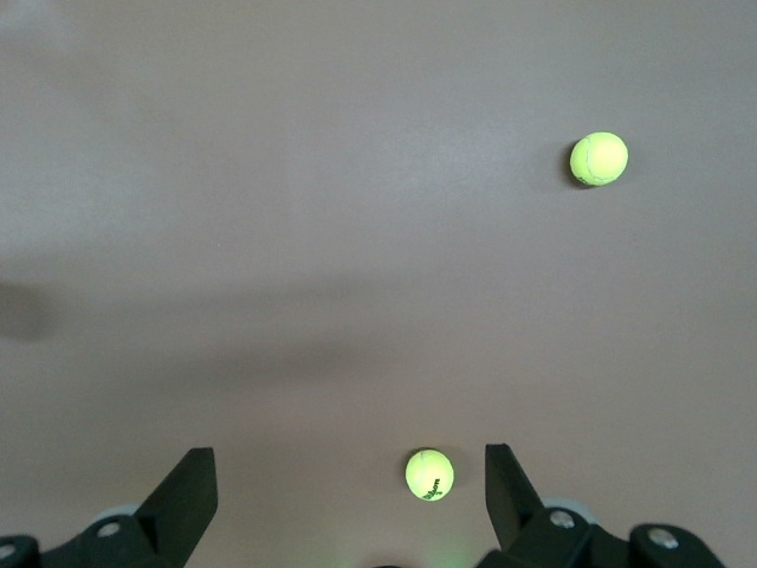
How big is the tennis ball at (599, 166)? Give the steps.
Actual size ~ 6.4 cm
Edges: (599, 133), (599, 185)
Size in the image = 185 - 133 = 52 px
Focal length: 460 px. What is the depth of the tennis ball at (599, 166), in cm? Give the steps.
Distance from the camera = focal length * actual size / size in the image = 460 * 6.4 / 52 = 56.6 cm
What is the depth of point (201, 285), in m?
0.650
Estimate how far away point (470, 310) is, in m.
0.653
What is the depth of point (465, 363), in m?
0.666
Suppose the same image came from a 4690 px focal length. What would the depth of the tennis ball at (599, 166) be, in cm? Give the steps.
Distance from the camera = focal length * actual size / size in the image = 4690 * 6.4 / 52 = 577.2 cm
